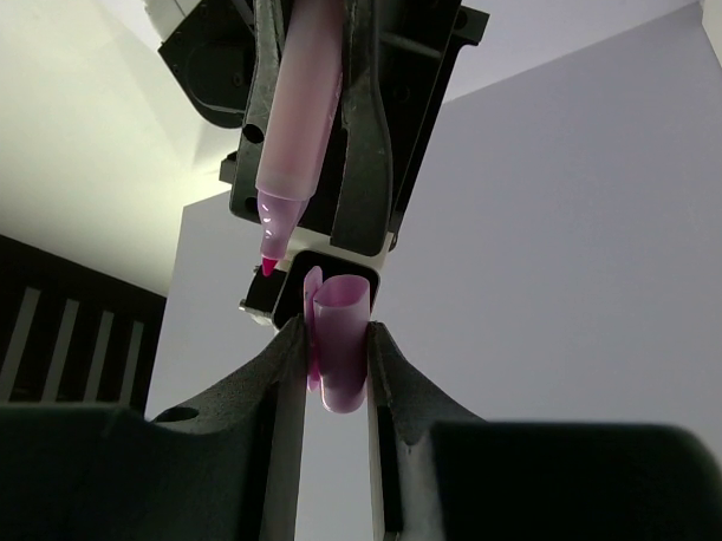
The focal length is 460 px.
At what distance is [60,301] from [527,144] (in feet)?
4.06

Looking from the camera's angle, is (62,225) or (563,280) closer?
(563,280)

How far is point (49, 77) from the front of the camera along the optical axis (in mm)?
838

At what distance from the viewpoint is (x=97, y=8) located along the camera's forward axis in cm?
73.2

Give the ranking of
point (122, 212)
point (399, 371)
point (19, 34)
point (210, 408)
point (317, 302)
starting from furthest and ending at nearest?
point (122, 212)
point (19, 34)
point (317, 302)
point (399, 371)
point (210, 408)

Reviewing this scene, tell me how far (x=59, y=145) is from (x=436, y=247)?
32.49 inches

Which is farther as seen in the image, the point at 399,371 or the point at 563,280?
the point at 563,280

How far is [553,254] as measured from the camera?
740 mm

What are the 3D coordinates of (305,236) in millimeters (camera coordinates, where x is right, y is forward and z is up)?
(-25, 207, 15)

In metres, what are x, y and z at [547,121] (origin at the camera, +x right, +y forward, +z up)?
(0.334, 0.828, 0.267)

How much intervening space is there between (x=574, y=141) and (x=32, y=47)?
37.09 inches

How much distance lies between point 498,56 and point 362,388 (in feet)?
2.85

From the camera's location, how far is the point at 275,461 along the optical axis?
0.09 meters

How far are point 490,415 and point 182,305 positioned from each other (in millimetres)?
669

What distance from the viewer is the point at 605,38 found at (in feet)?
2.69

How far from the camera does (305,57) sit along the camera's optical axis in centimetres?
10.7

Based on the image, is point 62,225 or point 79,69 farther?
point 62,225

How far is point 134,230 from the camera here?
1249mm

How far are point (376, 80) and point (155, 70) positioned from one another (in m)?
0.84

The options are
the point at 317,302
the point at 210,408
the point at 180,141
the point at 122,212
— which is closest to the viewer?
the point at 210,408

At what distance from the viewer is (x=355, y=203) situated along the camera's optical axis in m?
0.17

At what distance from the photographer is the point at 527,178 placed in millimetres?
808

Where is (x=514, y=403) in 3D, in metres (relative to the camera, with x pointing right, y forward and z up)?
(0.230, 0.688, -0.199)
